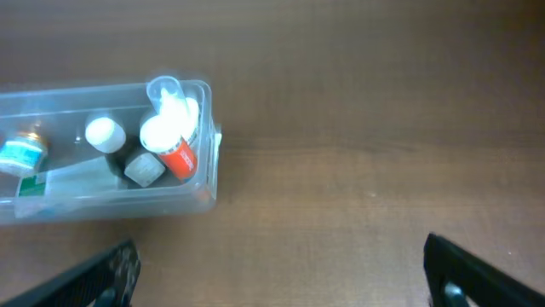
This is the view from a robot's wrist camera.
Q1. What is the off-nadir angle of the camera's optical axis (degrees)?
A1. 28°

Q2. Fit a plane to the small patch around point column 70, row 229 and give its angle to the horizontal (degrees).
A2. 0°

